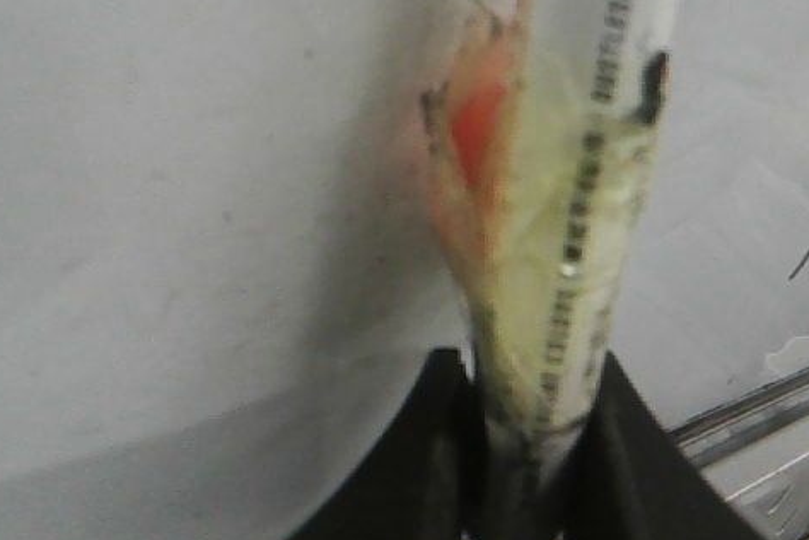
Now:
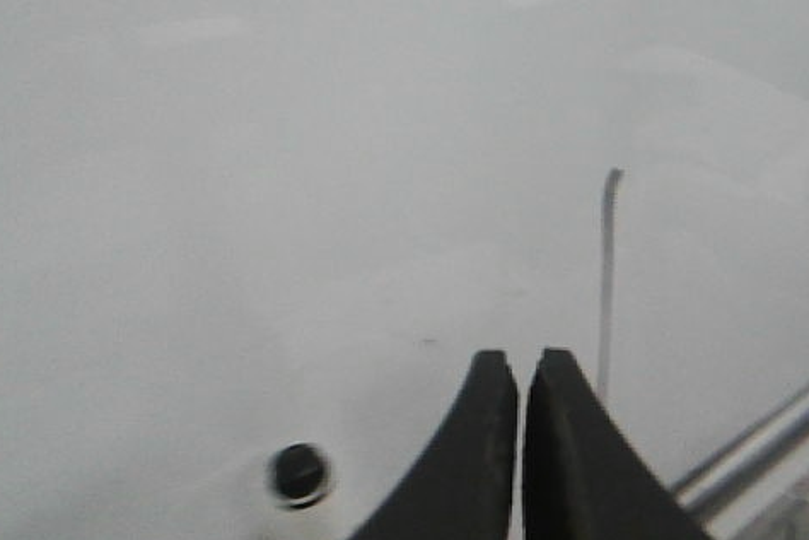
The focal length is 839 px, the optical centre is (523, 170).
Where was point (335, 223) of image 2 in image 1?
out of view
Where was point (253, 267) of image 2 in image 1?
out of view
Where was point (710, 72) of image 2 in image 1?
out of view
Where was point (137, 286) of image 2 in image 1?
out of view
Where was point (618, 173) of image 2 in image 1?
out of view
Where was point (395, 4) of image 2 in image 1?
out of view
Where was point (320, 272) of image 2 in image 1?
out of view
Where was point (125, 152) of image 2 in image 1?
out of view
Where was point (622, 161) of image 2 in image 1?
out of view
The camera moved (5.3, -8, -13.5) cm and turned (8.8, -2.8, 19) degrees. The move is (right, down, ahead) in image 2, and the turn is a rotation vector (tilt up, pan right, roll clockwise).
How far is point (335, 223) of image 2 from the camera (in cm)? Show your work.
Same point in image 1: out of view, so can't triangulate
Depth by eye ≈ 21.4 cm
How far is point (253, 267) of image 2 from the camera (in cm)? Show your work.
Same point in image 1: out of view, so can't triangulate
Depth by eye ≈ 20.2 cm
